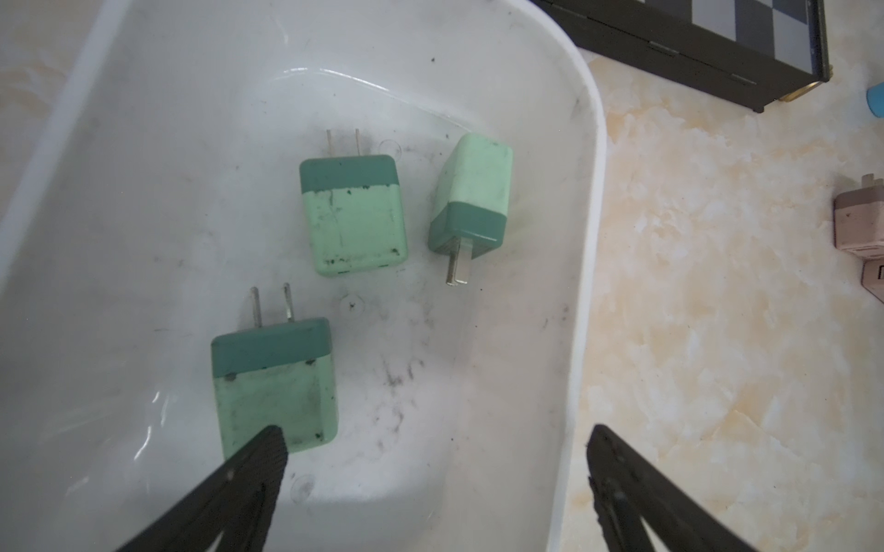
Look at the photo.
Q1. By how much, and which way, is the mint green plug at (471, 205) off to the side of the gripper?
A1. 1.3 centimetres to the right

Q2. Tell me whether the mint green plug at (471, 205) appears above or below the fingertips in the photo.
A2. above

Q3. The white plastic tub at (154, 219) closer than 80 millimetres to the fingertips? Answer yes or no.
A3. no

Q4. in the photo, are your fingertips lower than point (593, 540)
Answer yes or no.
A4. no

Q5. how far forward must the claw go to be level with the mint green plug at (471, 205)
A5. 6.4 centimetres

